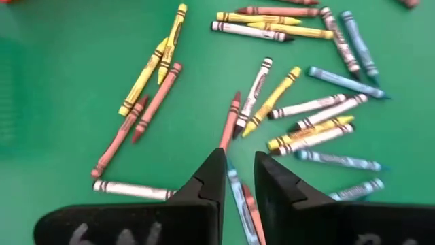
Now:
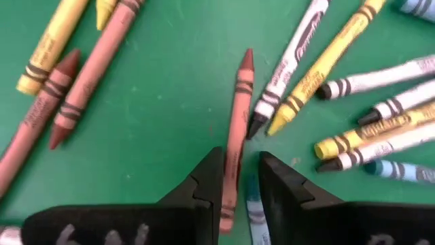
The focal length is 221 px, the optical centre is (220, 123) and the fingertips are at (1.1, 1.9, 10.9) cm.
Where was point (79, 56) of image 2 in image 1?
[147, 97]
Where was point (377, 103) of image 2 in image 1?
[298, 121]
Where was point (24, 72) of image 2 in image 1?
[122, 104]
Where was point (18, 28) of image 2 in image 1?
[119, 83]
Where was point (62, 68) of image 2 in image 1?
[139, 102]
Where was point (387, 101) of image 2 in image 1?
[303, 120]
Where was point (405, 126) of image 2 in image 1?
[313, 132]
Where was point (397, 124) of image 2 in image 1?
[308, 131]
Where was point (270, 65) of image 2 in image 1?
[243, 100]
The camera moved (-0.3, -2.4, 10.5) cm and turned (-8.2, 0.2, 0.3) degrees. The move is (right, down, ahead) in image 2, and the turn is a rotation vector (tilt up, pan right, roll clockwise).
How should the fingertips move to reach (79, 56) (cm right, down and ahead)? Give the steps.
In image 1: (147, 97)
Lens distortion: small
With the camera's turn undone = (147, 97) rotated by (8.2, -0.2, -0.3) degrees = (144, 65)
Disparity in x = 144 - 79 = 65 px
Pixels from centre = 144 - 220 = -76 px
Depth = (focal length * move right - pixels from centre * move ahead) / disparity = (221 * (-0.3) - (-76) * 10.5) / 65 = (-66.3 - (-798)) / 65 = 731.7 / 65 = 11.3 cm
Right of the camera = (x - centre x) * depth / focal length = (79 - 220) * 11.3 / 221 = -7.2 cm
Down from the camera = (y - centre y) * depth / focal length = (56 - 123) * 11.3 / 221 = -3.4 cm
From the fingertips = (right, down, depth) - fingertips = (-7.2, -3.4, 11.3) - (1.1, 1.9, 10.9) = (-8.3, -5.3, 0.4) cm
If I closed now, would that point be between the fingertips? no
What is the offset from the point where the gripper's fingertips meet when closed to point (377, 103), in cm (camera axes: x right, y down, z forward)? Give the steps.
In image 1: (298, 121)
Lens distortion: small
With the camera's turn undone = (298, 121) rotated by (8.2, -0.2, -0.3) degrees = (298, 89)
Disparity in x = 298 - 377 = -79 px
Pixels from centre = 298 - 220 = 78 px
Depth = (focal length * move right - pixels from centre * move ahead) / disparity = (221 * (-0.3) - 78 * 10.5) / (-79) = (-66.3 - 819) / (-79) = -885.3 / (-79) = 11.2 cm
Right of the camera = (x - centre x) * depth / focal length = (377 - 220) * 11.2 / 221 = 8.0 cm
Down from the camera = (y - centre y) * depth / focal length = (103 - 123) * 11.2 / 221 = -1.0 cm
From the fingertips = (right, down, depth) - fingertips = (8.0, -1.0, 11.2) - (1.1, 1.9, 10.9) = (6.9, -2.9, 0.3) cm
If I closed now, would that point be between the fingertips? no
